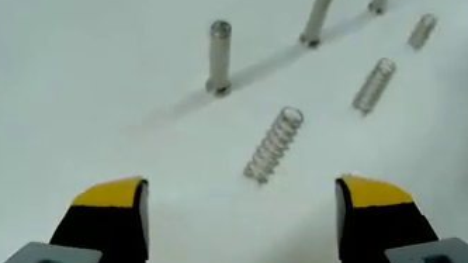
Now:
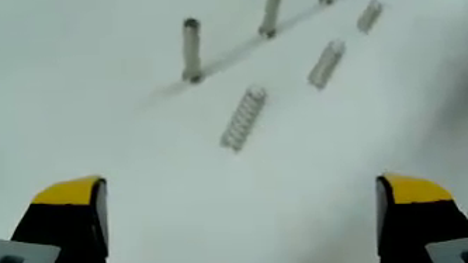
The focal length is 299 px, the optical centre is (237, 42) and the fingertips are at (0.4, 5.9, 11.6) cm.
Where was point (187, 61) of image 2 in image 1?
[213, 69]
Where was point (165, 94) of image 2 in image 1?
[185, 107]
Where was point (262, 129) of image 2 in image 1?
[295, 159]
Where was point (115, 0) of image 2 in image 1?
out of view
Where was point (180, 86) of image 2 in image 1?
[203, 98]
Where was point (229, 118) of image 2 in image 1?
[257, 144]
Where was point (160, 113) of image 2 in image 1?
[176, 129]
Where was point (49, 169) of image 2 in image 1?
[54, 175]
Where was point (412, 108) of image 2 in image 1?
[462, 143]
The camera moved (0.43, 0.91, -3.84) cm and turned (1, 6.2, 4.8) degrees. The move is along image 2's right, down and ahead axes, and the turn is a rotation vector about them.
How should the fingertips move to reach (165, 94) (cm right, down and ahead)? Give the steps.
Match in image 1: (185, 107)
Lens distortion: small
With the camera's turn undone = (185, 107) rotated by (-1, -6.2, -4.8) degrees = (157, 120)
Parallax in y = 120 - 94 = 26 px
Pixels from centre = 120 - 42 = 78 px
Depth = (focal length * move down - pixels from centre * move ahead) / parallax = (299 * 0.91 - 78 * (-3.84)) / 26 = (272.09 - (-299.52)) / 26 = 571.61 / 26 = 22.0 cm
Right of the camera ~ -5.5 cm
Down from the camera ~ 4.0 cm
From the fingertips = (right, down, depth) - fingertips = (-5.5, 4.0, 22.0) - (0.4, 5.9, 11.6) = (-5.9, -1.9, 10.4) cm
Would the fingertips close on that exact spot? no
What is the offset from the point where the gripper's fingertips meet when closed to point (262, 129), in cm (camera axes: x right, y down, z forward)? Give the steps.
Match in image 1: (295, 159)
Lens distortion: too large to triangulate
Estimated depth ~ 21.3 cm
Right of the camera ~ 1.9 cm
Down from the camera ~ 6.4 cm
From the fingertips = (right, down, depth) - fingertips = (1.9, 6.4, 21.3) - (0.4, 5.9, 11.6) = (1.5, 0.5, 9.7) cm
Would the fingertips close on that exact spot? no
